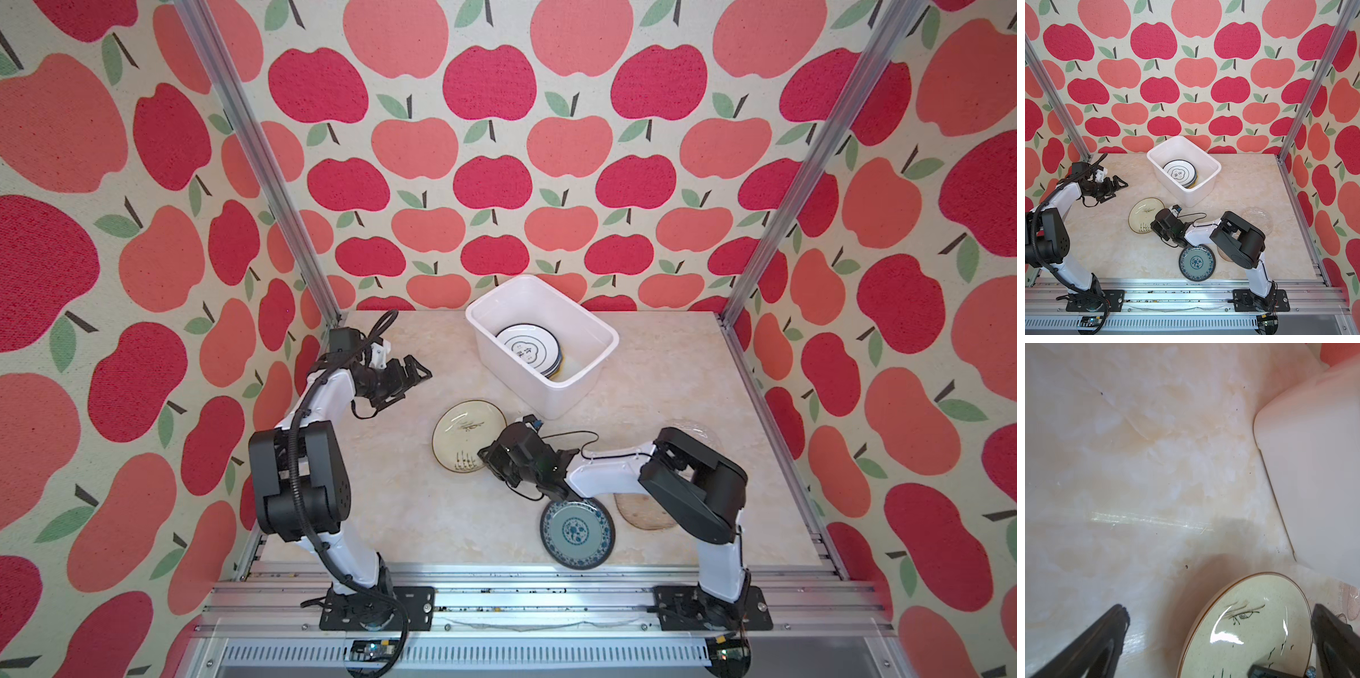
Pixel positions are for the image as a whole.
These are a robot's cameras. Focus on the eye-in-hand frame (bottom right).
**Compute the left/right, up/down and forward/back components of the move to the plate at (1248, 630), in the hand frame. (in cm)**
Right: 3.9 cm / down: 14.9 cm / forward: 8.5 cm.

